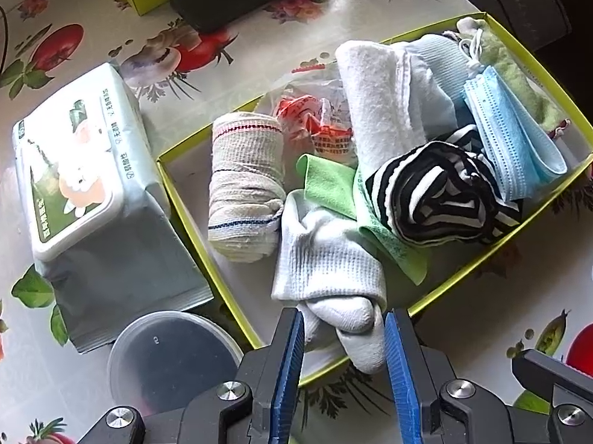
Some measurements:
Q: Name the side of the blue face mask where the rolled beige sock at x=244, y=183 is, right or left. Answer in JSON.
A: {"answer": "left"}
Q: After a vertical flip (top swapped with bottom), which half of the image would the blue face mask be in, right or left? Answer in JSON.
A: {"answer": "right"}
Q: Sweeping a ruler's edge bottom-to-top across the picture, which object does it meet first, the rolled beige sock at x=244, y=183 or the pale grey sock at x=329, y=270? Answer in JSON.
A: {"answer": "the pale grey sock"}
